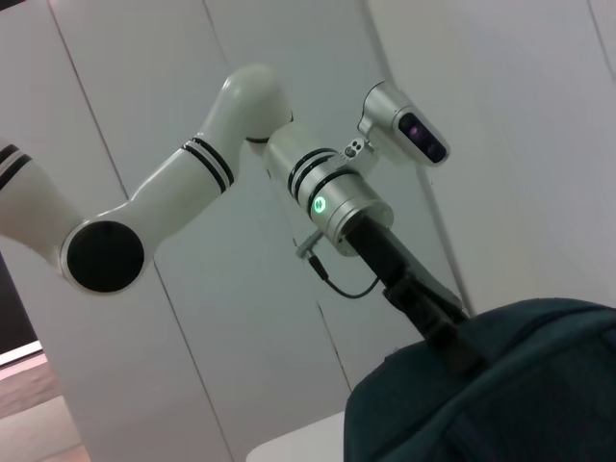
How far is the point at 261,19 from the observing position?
1.395 meters

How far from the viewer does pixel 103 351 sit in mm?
1479

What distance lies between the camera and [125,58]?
4.541ft

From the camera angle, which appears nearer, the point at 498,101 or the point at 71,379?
the point at 498,101

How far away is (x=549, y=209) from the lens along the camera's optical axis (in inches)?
36.19

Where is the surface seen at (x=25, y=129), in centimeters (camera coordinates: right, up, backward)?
(-70.1, 25.1, -142.7)

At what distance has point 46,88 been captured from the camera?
4.612 feet

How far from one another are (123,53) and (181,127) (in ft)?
0.708

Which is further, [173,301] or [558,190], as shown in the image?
[173,301]

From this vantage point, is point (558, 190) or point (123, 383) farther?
point (123, 383)

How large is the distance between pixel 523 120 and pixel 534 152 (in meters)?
0.052

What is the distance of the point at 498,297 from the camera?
1.229 m

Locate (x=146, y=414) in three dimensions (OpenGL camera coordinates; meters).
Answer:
(-0.426, -0.461, -1.492)

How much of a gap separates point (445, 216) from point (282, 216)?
0.387 metres

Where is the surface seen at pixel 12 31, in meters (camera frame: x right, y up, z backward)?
(-0.719, 0.482, -1.402)

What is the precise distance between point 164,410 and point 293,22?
1011mm

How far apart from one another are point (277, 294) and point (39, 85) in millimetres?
758

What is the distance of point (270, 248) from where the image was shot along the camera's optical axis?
1.429 meters

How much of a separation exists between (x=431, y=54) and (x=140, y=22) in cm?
69.4

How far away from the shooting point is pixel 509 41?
87.1cm

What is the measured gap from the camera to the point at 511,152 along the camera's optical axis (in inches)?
38.16
